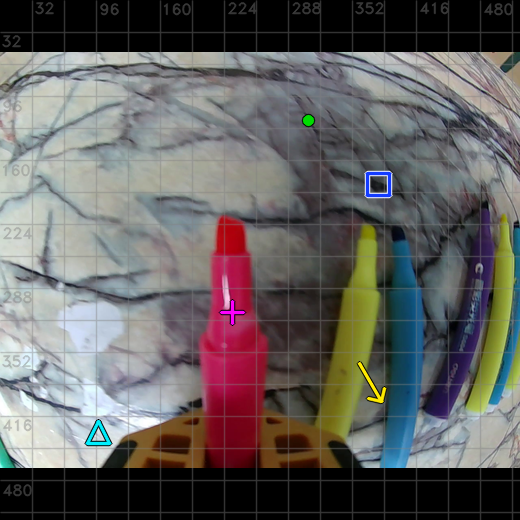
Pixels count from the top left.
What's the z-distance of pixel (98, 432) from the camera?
100mm

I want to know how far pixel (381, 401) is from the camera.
97mm

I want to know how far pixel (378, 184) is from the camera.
107mm

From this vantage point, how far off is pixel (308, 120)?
111mm

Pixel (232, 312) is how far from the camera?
54mm

